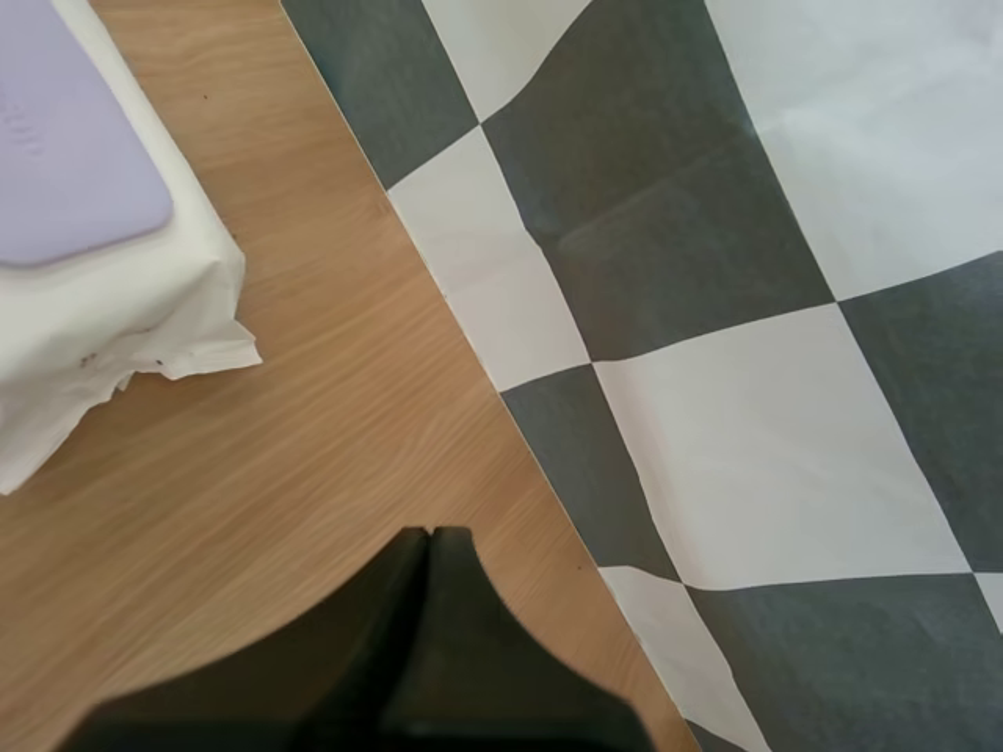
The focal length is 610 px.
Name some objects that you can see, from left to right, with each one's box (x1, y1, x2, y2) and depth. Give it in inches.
white wet wipes pack: [0, 0, 260, 494]; 8.0 in
checkered paper sheet: [285, 0, 1003, 752]; 10.6 in

